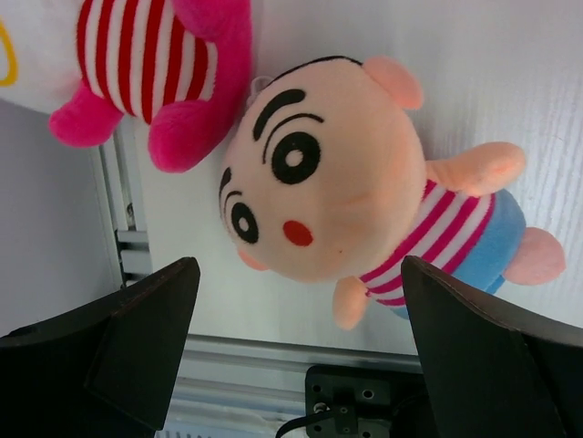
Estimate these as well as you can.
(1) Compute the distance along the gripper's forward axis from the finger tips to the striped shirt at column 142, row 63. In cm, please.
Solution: 10.0
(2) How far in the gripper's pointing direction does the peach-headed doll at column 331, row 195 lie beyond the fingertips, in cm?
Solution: 2.1
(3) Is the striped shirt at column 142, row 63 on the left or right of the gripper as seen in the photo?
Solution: left
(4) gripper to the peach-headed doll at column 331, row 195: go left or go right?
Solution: right
